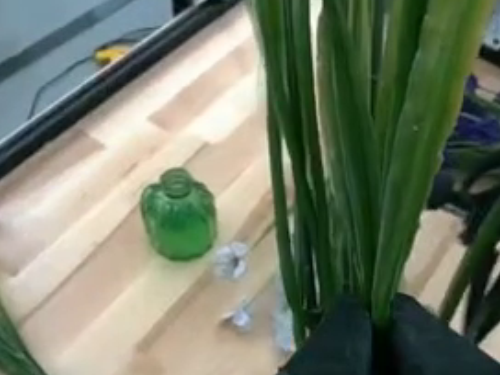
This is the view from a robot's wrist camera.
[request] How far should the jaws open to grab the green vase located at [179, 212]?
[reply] 6.2 centimeters
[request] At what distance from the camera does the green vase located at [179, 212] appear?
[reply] 51.7 centimeters
